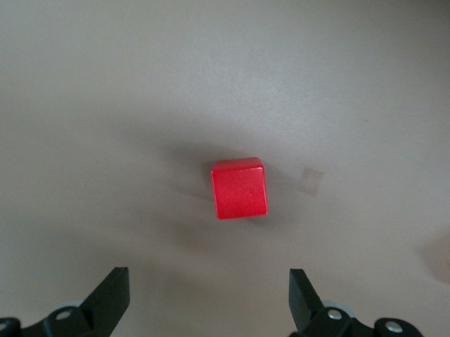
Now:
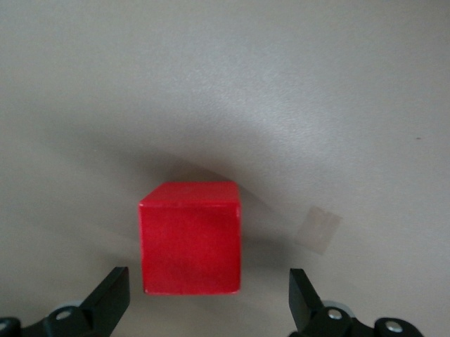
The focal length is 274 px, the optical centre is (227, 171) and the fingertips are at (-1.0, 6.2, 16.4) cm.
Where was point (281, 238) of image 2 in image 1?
[288, 189]
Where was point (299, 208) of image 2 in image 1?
[297, 169]
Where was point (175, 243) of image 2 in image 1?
[231, 191]
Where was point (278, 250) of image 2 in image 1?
[286, 196]
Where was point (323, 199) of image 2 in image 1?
[311, 162]
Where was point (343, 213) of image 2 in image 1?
[325, 170]
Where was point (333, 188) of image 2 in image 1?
[317, 155]
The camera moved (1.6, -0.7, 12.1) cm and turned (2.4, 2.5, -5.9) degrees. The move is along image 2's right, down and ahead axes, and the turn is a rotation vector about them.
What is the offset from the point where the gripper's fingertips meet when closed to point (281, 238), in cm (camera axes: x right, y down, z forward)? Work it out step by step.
Match in image 1: (288, 189)
Lens distortion: small
Corrected for the turn = (288, 189) rotated by (-2.4, -2.5, 5.9) degrees = (273, 206)
Shift in y = 206 - 238 = -32 px
Pixels from centre = 206 - 171 = 35 px
Depth = (focal length * move down - pixels from centre * move ahead) / shift = (274 * (-0.7) - 35 * 12.1) / (-32) = (-191.8 - 423.5) / (-32) = -615.3 / (-32) = 19.2 cm
Right of the camera = (x - centre x) * depth / focal length = (281 - 227) * 19.2 / 274 = 3.8 cm
Down from the camera = (y - centre y) * depth / focal length = (238 - 171) * 19.2 / 274 = 4.7 cm
From the fingertips = (right, down, depth) - fingertips = (3.8, 4.7, 19.2) - (-1.0, 6.2, 16.4) = (4.8, -1.5, 2.8) cm
Would closing now pinch that exact spot? no
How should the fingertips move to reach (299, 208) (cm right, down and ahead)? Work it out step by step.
Match in image 1: (297, 169)
Lens distortion: small
Corrected for the turn = (297, 169) rotated by (-2.4, -2.5, 5.9) degrees = (284, 187)
Shift in y = 187 - 208 = -21 px
Pixels from centre = 187 - 171 = 16 px
Depth = (focal length * move down - pixels from centre * move ahead) / shift = (274 * (-0.7) - 16 * 12.1) / (-21) = (-191.8 - 193.6) / (-21) = -385.4 / (-21) = 18.4 cm
Right of the camera = (x - centre x) * depth / focal length = (299 - 227) * 18.4 / 274 = 4.8 cm
Down from the camera = (y - centre y) * depth / focal length = (208 - 171) * 18.4 / 274 = 2.5 cm
From the fingertips = (right, down, depth) - fingertips = (4.8, 2.5, 18.4) - (-1.0, 6.2, 16.4) = (5.8, -3.7, 2.0) cm
Would closing now pinch that exact spot? no
